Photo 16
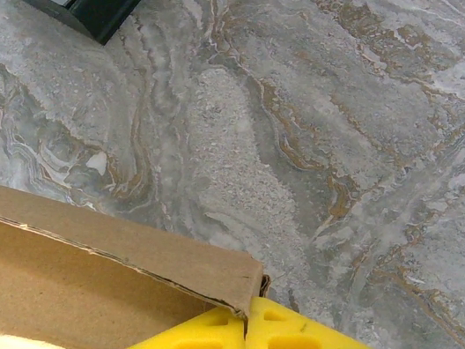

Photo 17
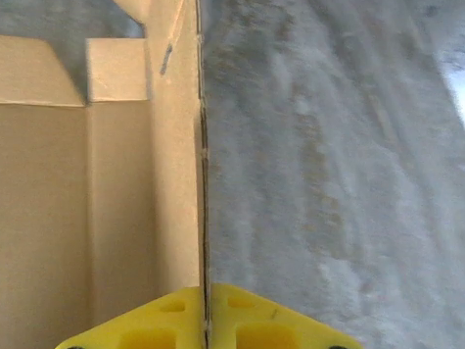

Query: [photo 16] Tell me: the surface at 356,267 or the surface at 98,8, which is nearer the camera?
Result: the surface at 356,267
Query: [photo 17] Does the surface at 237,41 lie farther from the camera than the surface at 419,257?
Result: no
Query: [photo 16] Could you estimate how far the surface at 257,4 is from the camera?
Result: 12.1 inches
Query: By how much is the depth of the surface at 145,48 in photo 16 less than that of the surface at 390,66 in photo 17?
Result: 2.3 inches
